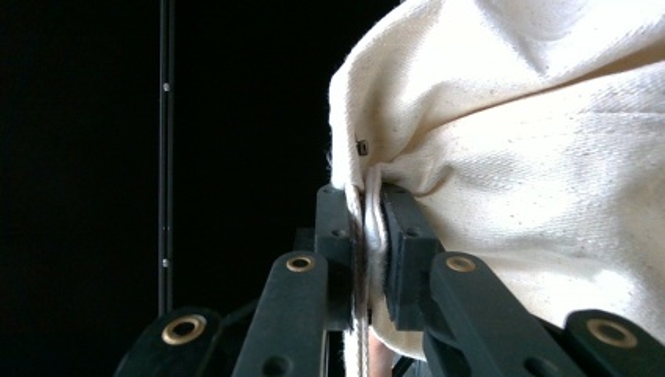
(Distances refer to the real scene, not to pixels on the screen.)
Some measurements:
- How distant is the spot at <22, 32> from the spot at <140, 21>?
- 28.5 cm
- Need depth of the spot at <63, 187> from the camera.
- 96.0 cm
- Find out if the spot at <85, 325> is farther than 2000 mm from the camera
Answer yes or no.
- no
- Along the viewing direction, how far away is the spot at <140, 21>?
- 101.5 cm
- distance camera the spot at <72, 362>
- 101.1 cm
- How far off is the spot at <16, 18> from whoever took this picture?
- 90.0 cm
